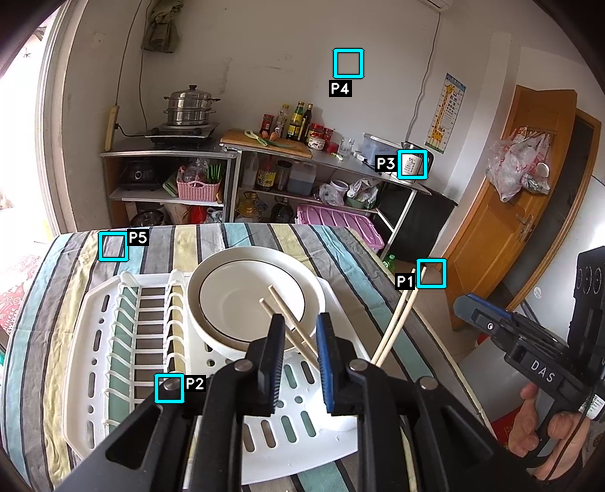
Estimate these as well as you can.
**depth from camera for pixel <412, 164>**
about 110.4 cm

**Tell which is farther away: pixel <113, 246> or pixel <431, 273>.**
pixel <431, 273>

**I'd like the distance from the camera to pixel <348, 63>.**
about 105.9 cm

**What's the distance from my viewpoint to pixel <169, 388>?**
about 6.3 cm

